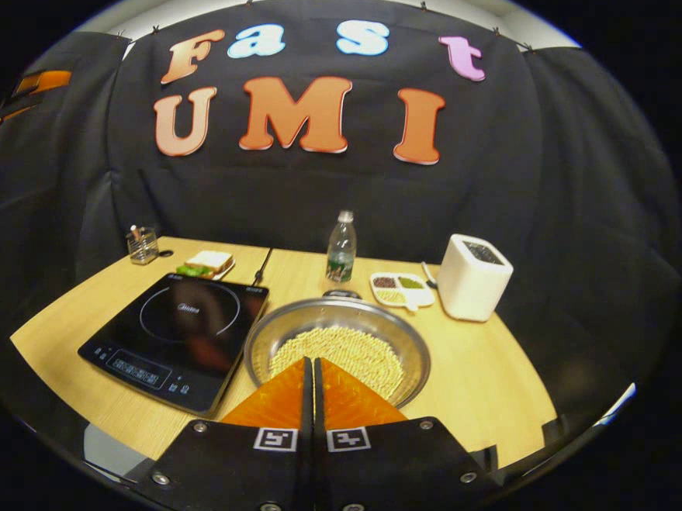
So how far is point (x=423, y=227) from the pot seen at (x=337, y=349) (cm)? -> 63 centimeters
How far is point (x=423, y=227) from where the picture was taken (cm)? -> 86 centimeters
What is the distance between the camera and point (x=314, y=118) (cm)? -> 68 centimeters
How far away does point (x=248, y=86) sit from the point where this was shot (cm)? -> 62 centimeters
Guess how far the pot seen at (x=337, y=349) is from the lens. (Unit: cm) -> 38 centimeters
